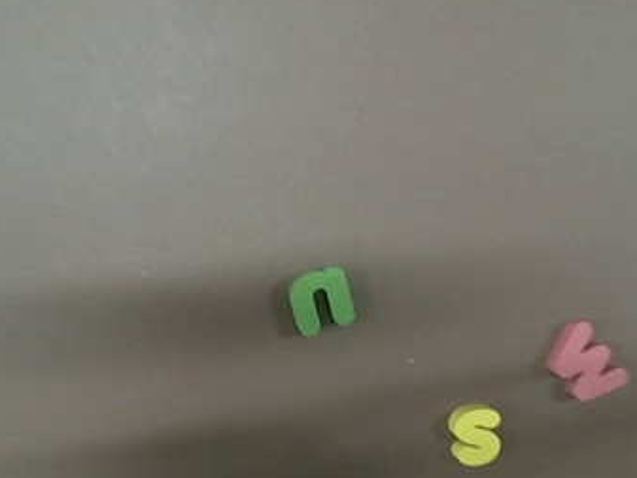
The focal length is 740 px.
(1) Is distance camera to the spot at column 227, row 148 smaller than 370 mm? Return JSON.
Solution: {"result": true}
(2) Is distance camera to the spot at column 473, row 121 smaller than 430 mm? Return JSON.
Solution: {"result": true}
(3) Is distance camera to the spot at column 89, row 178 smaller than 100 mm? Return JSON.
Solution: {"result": false}
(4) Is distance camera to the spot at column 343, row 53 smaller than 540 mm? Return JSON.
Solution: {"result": true}
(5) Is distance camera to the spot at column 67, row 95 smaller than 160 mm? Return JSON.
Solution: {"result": false}
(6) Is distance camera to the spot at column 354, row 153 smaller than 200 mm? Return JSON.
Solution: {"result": false}
